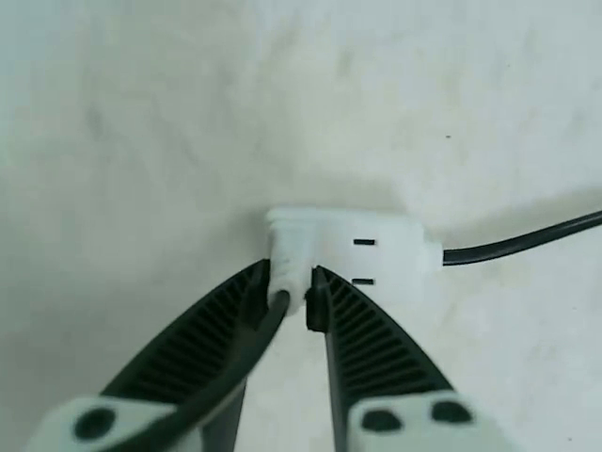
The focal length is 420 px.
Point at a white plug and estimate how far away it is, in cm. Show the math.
Pixel: (381, 251)
Endpoints: (271, 261), (441, 257)
Size in the image = sqrt((441 - 271)^2 + (261 - 257)^2) = 170 px
Physical size ≈ 5.7 cm
Depth = focal length * physical size / size in the image = 420 * 5.7 / 170 = 14.1 cm
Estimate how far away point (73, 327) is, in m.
0.15
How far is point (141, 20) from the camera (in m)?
0.13
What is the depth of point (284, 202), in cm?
14.1
